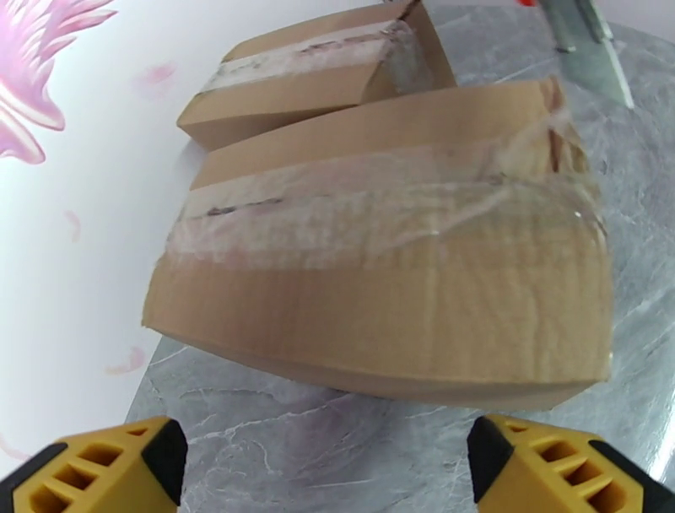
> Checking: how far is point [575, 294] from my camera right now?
9 cm.
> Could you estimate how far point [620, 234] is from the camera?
21 cm.
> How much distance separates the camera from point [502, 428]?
8 cm.
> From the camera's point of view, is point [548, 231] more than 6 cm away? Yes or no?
Yes.
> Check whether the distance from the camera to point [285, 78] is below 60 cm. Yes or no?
Yes.
